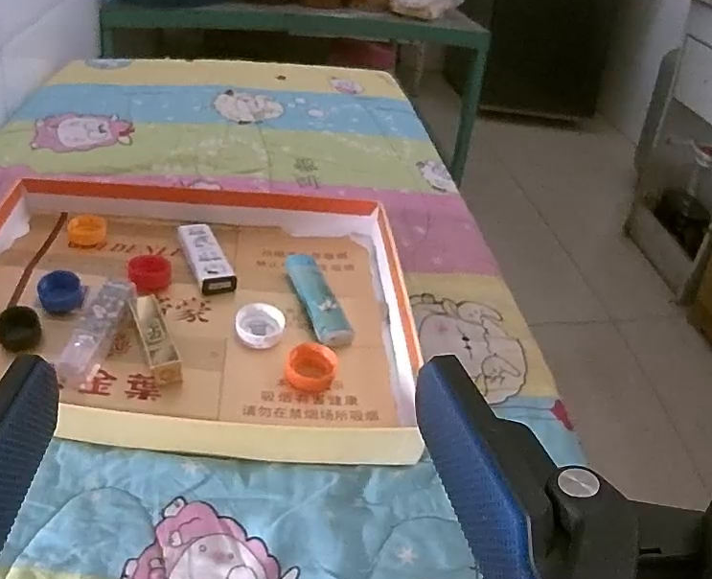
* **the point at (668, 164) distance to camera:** 147 centimeters
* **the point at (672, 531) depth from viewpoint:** 8 centimeters
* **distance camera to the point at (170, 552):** 25 centimeters
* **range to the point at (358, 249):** 46 centimeters
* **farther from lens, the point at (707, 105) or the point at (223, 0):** The point at (707, 105)
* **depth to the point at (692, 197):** 143 centimeters
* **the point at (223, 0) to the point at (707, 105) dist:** 118 centimeters
